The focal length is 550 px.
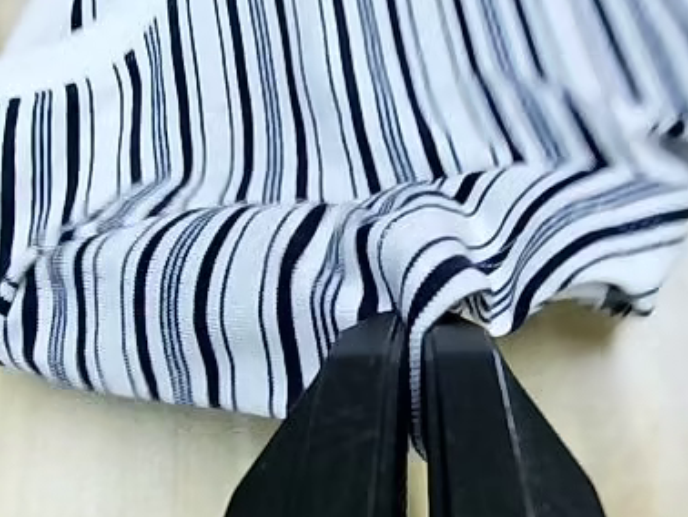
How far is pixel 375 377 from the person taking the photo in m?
0.072

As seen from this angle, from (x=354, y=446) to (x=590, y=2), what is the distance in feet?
0.466

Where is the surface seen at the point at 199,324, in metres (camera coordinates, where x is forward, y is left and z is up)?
(0.134, 0.033, -0.016)

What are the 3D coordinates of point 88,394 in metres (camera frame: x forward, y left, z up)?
(0.158, 0.067, -0.037)

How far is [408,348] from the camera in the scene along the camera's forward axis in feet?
0.273

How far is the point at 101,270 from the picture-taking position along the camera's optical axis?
5.99 inches

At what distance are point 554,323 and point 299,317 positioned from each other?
59mm

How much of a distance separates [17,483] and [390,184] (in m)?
0.125

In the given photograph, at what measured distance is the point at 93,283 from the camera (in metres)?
0.152

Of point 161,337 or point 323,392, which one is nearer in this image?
point 323,392

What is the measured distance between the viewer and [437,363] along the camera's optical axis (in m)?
0.074

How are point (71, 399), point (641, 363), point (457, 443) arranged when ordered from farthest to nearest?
point (71, 399) → point (641, 363) → point (457, 443)

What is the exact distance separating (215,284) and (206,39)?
9.2 centimetres

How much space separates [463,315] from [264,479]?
4.9cm

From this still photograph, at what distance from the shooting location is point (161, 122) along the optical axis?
0.179 meters

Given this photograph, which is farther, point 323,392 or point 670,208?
point 670,208

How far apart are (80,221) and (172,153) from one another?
32 mm

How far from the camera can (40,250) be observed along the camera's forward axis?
168 mm

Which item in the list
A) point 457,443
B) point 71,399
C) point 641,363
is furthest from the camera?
point 71,399

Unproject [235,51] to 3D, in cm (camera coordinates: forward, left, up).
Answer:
(18.1, 3.2, 6.3)

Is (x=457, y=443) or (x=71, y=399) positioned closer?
(x=457, y=443)

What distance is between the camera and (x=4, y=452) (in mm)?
160

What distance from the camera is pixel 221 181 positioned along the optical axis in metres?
0.164
